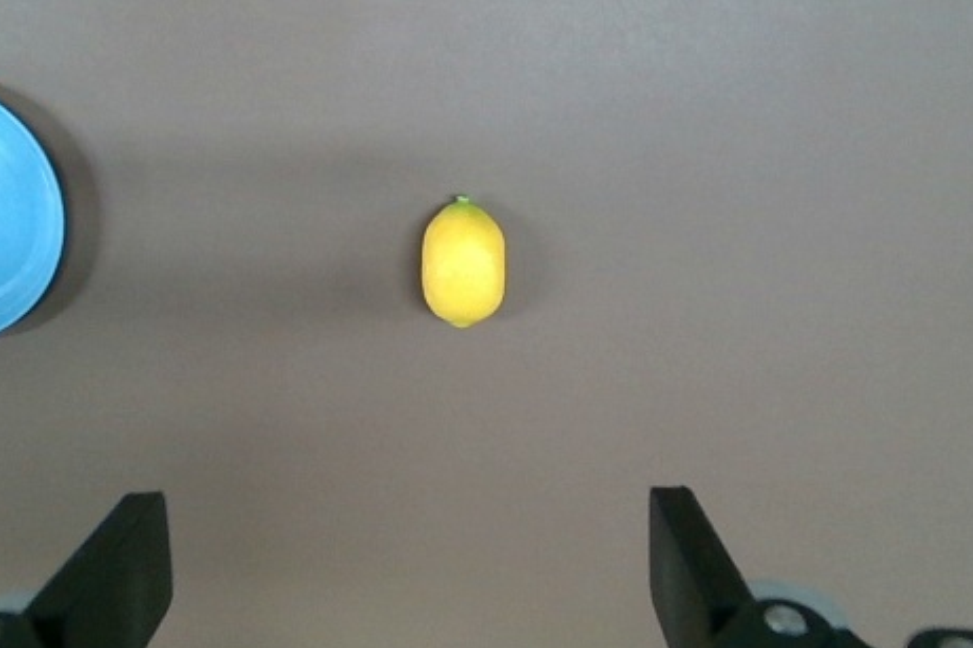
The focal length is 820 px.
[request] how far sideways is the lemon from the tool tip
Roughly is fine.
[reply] Right 13 millimetres
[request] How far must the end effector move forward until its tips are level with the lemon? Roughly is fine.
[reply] 401 millimetres
